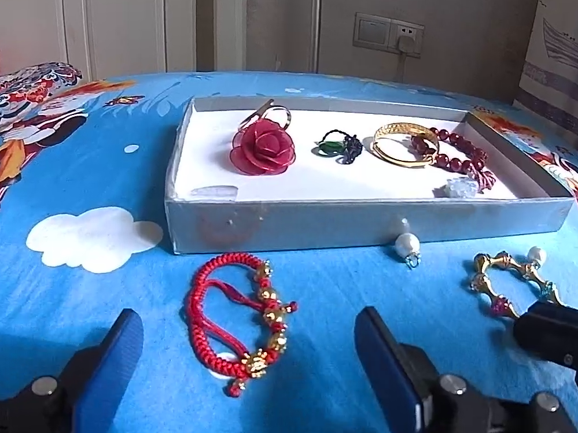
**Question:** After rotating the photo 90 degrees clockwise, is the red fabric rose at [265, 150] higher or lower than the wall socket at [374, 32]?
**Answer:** higher

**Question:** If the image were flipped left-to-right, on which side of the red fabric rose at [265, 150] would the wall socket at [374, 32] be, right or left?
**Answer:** left

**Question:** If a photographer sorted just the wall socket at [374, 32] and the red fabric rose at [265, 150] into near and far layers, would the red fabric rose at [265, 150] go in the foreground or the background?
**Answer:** the foreground

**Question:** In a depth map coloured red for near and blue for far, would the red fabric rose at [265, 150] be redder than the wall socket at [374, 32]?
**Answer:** yes

